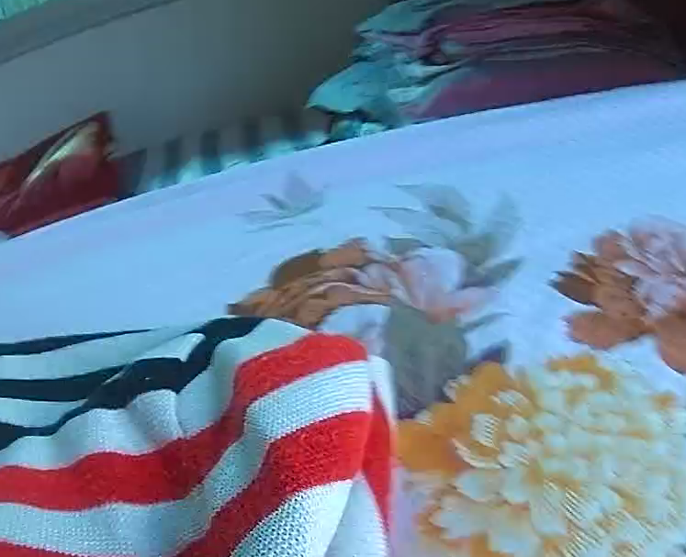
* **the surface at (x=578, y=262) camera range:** 31.8 centimeters
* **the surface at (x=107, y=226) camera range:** 47.7 centimeters
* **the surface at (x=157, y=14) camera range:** 169.6 centimeters
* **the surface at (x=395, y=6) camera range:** 122.3 centimeters
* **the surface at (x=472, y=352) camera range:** 27.5 centimeters
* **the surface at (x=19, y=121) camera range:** 172.2 centimeters
